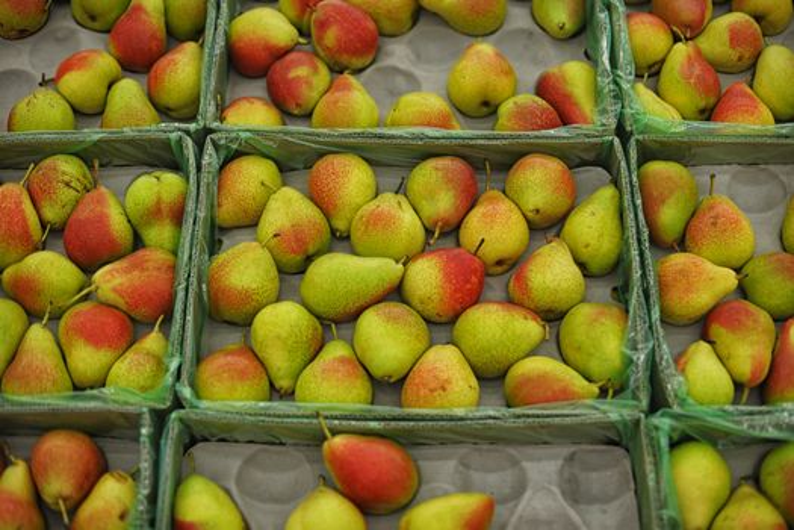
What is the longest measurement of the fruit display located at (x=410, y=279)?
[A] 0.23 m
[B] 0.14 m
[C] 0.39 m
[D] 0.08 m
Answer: [C]
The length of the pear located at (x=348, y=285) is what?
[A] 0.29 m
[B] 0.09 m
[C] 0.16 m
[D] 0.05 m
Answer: [B]
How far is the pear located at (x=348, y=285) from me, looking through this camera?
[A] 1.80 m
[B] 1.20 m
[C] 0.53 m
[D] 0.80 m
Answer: [B]
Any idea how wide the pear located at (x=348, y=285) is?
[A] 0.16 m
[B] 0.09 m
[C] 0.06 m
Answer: [C]
